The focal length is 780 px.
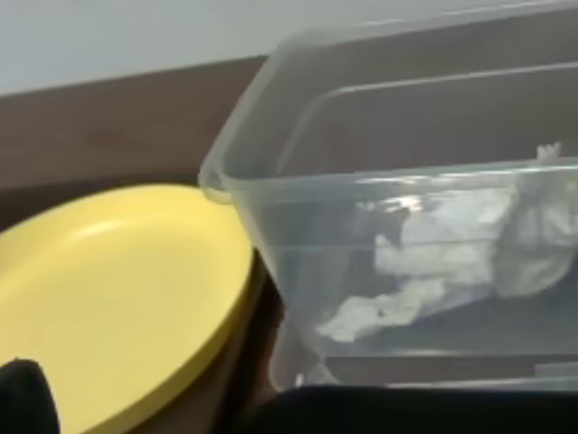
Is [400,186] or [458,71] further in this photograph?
[458,71]

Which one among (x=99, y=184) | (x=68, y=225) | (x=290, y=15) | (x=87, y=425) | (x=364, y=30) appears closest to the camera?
(x=87, y=425)

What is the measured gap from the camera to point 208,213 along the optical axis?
0.443m

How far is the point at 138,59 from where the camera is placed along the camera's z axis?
0.678 metres

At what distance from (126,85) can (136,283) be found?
0.951ft

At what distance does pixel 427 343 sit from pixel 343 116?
12.0 centimetres

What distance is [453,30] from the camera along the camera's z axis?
0.352 m

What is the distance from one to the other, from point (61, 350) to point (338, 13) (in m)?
0.335

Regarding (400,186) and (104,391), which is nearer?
(400,186)

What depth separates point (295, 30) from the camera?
62.6 cm

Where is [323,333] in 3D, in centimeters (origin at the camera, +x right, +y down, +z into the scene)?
(1.6, 4.9, 33.8)

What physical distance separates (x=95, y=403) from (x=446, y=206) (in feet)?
0.601

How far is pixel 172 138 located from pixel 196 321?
0.217 meters

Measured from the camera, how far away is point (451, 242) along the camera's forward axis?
286 mm

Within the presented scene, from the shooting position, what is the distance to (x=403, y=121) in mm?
380

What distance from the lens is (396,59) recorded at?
36.5cm

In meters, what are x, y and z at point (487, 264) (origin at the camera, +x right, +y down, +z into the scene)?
(0.074, 0.018, 0.288)

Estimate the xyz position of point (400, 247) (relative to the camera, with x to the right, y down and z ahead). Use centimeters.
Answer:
(4.2, 1.1, 29.3)

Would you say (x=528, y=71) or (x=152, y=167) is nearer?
(x=528, y=71)

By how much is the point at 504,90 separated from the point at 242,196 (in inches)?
5.76

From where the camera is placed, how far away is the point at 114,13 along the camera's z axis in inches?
25.89

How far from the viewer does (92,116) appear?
64.0 cm

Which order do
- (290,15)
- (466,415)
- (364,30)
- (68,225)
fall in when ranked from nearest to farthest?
(466,415) < (364,30) < (68,225) < (290,15)
